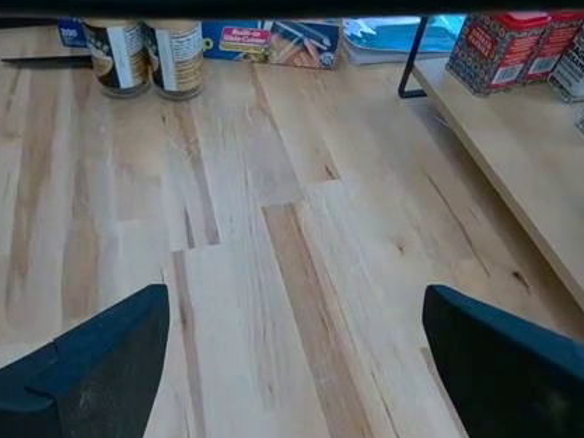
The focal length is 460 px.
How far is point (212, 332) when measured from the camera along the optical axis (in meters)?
0.343

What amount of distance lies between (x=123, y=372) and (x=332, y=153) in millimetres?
421

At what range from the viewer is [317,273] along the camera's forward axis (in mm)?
386

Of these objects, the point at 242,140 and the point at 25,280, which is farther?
the point at 242,140

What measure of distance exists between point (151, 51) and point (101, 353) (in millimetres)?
466

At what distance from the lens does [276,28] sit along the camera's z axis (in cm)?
53.4

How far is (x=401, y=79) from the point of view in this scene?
1.891 feet

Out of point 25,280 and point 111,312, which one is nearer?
point 111,312

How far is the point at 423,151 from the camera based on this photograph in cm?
49.4

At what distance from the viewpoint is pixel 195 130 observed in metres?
0.480

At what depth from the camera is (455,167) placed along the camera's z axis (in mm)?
485

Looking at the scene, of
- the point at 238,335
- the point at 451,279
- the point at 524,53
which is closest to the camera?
the point at 238,335

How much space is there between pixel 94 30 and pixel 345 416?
41.7 centimetres

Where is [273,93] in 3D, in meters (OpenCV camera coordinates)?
(-0.022, -0.148, 0.534)

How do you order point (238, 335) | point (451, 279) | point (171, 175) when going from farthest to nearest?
point (171, 175) → point (451, 279) → point (238, 335)

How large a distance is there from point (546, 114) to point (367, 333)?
0.306 metres

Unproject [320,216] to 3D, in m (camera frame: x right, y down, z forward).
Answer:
(0.025, -0.002, 0.425)

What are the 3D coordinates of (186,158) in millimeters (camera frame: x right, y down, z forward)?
(-107, -61, 454)

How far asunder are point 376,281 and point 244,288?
0.111m

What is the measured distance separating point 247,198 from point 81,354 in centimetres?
36.5

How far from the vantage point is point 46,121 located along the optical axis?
0.468 metres

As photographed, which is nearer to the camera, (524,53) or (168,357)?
(168,357)

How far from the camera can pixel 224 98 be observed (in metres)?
0.518
